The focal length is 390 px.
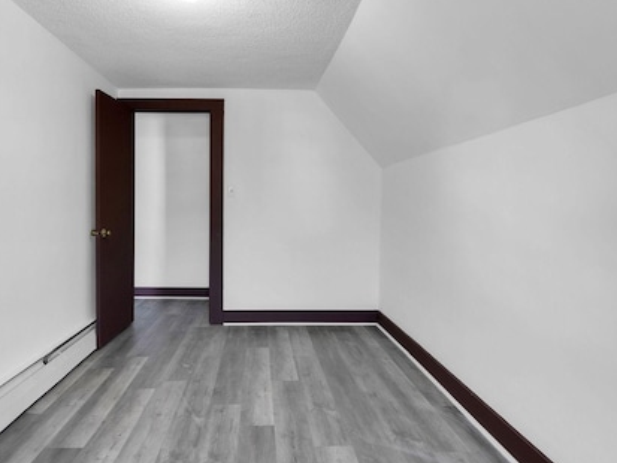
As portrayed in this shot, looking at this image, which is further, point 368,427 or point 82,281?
point 82,281

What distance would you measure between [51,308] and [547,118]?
2.81m

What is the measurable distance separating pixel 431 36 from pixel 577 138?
0.76 meters

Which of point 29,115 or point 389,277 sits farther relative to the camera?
point 389,277

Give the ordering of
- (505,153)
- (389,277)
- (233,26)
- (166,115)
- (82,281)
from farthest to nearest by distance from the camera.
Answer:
(166,115), (389,277), (82,281), (233,26), (505,153)

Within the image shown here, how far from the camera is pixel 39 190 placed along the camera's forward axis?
217cm

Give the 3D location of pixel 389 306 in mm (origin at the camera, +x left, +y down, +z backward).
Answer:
(-671, 637, -3554)

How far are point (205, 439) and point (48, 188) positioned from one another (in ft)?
5.68

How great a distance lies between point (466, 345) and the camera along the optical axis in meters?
2.28

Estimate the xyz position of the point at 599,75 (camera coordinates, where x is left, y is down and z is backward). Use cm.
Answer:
(-90, -50, -131)

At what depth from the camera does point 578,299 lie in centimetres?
152

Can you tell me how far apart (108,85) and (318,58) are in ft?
6.05

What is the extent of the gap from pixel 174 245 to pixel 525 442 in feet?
12.5

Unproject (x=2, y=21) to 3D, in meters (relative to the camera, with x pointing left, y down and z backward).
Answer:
(1.59, -1.09, -1.78)

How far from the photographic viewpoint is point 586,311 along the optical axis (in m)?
1.49

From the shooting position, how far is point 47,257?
2.27 meters

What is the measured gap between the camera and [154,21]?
213cm

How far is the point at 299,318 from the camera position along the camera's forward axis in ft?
12.3

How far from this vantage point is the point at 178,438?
190 cm

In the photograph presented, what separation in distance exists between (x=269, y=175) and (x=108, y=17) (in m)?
1.89

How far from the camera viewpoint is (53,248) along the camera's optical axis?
7.68ft

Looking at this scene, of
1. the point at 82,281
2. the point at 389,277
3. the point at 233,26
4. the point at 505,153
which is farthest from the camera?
the point at 389,277

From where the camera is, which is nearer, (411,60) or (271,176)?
(411,60)
